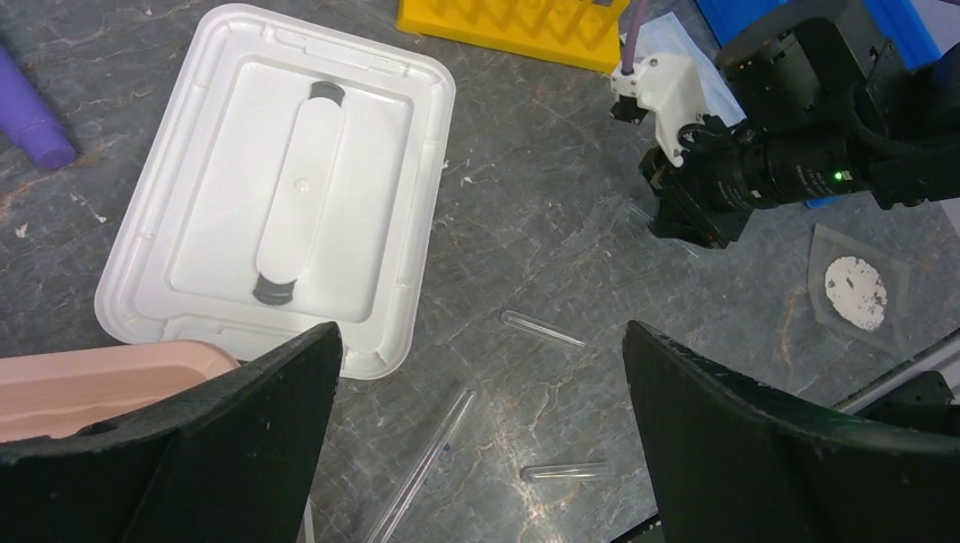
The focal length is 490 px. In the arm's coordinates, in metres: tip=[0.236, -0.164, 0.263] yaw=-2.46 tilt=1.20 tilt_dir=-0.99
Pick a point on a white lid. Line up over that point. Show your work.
White lid: pixel (284, 195)
Where the gripper would land: (403, 391)
Error right in the image ≈ -0.103 m
Error up in the image ≈ 0.153 m
Image right, in the arm's axes = (cos(yaw), sin(yaw)) = (cos(-2.46), sin(-2.46)) = (-0.777, -0.630)
Image up, in the arm's axes = (-sin(yaw), cos(yaw)) = (0.630, -0.777)
Move = error right × image right + error up × image up = -0.103 × (-0.777, -0.630) + 0.153 × (0.630, -0.777) = (0.176, -0.054) m
New position = tip + move = (0.236, -0.164) + (0.176, -0.054) = (0.412, -0.218) m
Length of the move = √(0.176² + (-0.054)²) = 0.184 m
Lined up before moving (within 0.02 m)? 0.184 ≥ 0.02, so no
